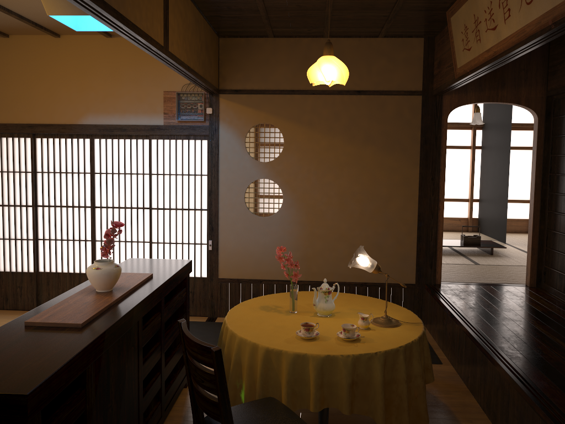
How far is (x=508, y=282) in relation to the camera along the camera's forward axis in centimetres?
539

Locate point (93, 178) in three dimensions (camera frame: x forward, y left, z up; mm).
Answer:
(5444, 2103, 220)

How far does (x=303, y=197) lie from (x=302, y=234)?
0.40 m

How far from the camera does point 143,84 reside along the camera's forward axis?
208 inches

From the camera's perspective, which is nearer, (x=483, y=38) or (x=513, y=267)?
(x=483, y=38)

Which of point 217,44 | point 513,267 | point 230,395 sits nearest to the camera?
point 230,395

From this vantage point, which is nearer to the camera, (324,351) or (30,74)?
(324,351)

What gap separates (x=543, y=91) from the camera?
504cm

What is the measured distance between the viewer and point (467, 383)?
3816 mm

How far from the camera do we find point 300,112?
5207mm

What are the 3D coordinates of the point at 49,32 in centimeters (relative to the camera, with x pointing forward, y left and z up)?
(508, 242, 172)

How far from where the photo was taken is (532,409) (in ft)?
8.87

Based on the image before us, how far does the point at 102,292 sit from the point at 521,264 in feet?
18.0

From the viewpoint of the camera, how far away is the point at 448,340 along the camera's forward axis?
4351 mm

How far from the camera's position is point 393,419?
109 inches

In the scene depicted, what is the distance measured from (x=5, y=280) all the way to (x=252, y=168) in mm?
3104

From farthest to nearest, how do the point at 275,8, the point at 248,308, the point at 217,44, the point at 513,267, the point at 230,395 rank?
the point at 513,267 > the point at 217,44 > the point at 275,8 > the point at 248,308 > the point at 230,395

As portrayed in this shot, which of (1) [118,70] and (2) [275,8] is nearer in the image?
(2) [275,8]

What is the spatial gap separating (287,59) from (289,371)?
3474mm

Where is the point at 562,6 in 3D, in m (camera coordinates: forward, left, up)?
(2.42, -1.39, 0.95)

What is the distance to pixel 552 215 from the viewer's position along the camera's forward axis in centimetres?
501

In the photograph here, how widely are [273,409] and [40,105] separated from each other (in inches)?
174

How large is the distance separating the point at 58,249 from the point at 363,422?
6.00 meters
